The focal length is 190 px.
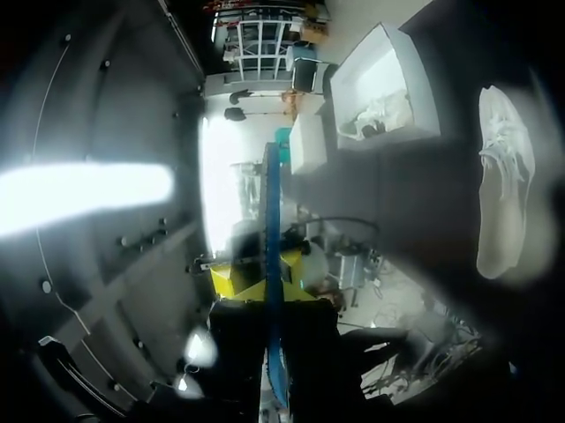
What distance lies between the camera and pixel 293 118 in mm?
4206

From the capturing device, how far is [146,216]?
9.653ft

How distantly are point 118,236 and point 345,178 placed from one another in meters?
3.15

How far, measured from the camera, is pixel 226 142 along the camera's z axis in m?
4.26

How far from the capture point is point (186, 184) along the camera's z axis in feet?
14.36

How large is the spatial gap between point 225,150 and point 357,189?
418.7cm

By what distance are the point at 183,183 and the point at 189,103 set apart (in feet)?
7.22

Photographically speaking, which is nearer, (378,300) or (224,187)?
(378,300)

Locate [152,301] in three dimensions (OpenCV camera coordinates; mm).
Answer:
(-2376, 1706, 2677)

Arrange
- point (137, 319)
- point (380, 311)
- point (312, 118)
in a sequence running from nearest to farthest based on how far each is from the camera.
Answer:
point (312, 118)
point (380, 311)
point (137, 319)

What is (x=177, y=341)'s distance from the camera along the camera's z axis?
3261 mm

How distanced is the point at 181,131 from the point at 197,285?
4.26 meters

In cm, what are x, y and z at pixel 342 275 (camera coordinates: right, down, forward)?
(72.0, 69.3, 188.6)

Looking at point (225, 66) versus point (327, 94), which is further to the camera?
point (225, 66)

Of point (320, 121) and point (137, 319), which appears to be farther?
point (137, 319)

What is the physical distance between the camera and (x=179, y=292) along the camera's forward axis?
12.441 ft

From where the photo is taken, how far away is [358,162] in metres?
0.65

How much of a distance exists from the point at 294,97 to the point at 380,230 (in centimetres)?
461.1

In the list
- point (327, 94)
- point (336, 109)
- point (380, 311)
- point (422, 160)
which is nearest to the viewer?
point (422, 160)

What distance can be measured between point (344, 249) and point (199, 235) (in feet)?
12.75

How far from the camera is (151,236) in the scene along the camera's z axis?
3081 millimetres

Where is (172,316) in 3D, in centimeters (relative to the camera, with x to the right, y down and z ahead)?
(-238.4, 238.9, 329.5)

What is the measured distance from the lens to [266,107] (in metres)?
4.13
